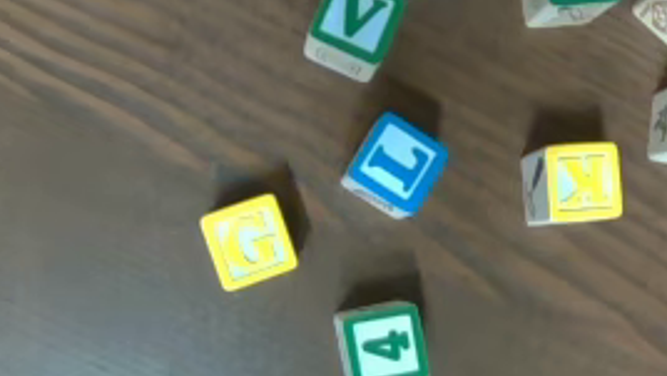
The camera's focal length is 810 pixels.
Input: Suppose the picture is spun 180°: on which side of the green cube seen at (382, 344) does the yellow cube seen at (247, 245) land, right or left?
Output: right
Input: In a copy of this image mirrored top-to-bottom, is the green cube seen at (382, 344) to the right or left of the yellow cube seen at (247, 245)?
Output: right
